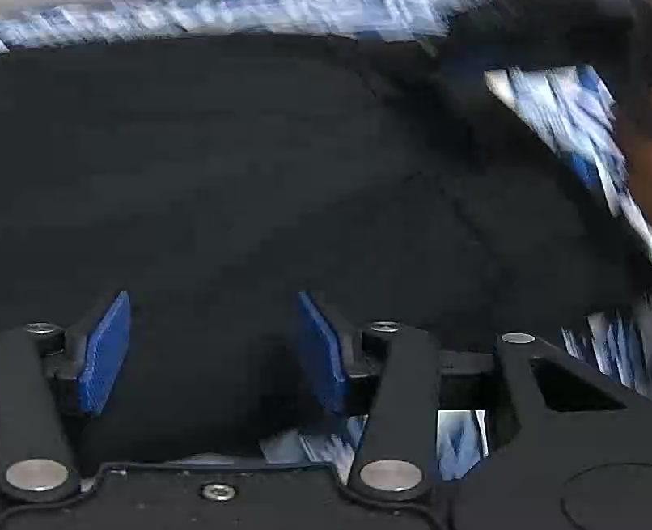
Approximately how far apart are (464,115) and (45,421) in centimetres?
28.1

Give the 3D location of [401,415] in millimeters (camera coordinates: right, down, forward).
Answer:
(11, 21, 81)

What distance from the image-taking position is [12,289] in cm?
19.0

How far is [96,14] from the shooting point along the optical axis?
44.8 centimetres

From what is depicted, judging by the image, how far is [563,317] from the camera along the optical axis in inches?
9.49

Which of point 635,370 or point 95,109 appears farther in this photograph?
point 95,109

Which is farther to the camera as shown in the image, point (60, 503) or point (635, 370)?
point (635, 370)

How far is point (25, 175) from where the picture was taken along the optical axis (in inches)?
9.04

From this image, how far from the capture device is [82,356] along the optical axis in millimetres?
101

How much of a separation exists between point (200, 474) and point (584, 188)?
0.929 ft

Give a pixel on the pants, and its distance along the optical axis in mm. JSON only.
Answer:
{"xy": [189, 163], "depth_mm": 253}

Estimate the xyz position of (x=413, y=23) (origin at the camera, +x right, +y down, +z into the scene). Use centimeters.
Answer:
(7.8, -19.8, 47.3)

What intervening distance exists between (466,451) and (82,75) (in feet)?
0.819

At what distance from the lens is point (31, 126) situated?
0.250 meters

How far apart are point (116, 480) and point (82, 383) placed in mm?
36

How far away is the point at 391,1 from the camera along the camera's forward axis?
539mm

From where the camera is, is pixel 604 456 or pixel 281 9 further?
pixel 281 9

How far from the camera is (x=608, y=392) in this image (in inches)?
3.41
